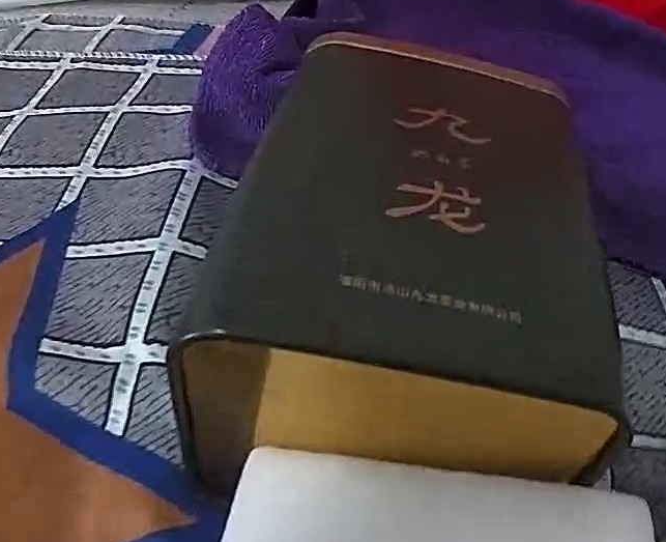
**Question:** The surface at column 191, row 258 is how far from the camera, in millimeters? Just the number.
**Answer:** 185

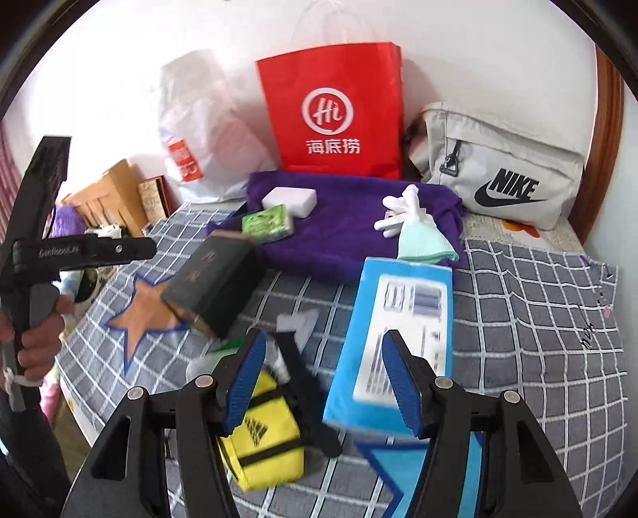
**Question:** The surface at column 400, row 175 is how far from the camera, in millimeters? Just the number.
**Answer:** 400

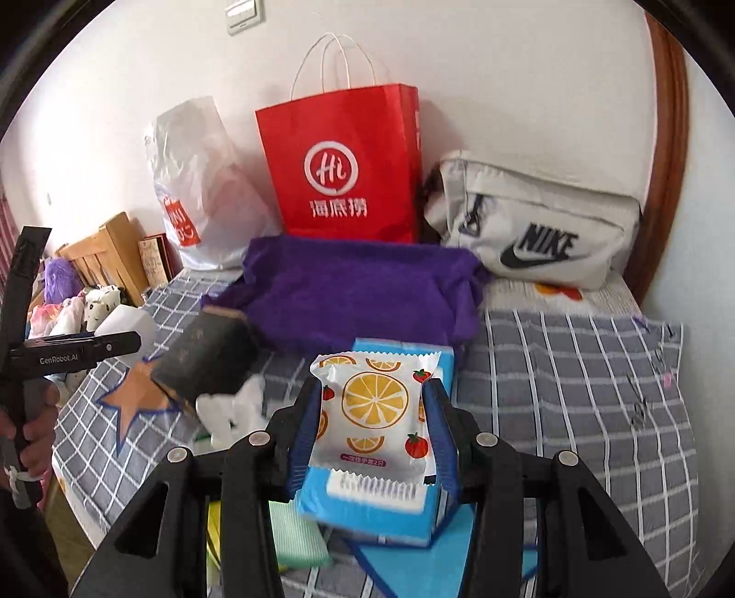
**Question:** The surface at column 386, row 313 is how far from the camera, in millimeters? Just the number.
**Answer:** 356

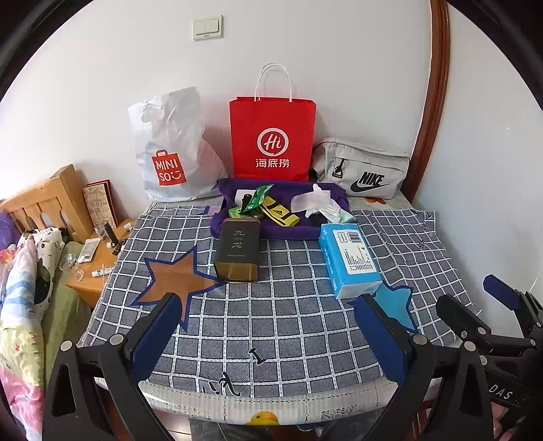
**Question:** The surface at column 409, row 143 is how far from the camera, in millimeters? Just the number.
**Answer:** 643

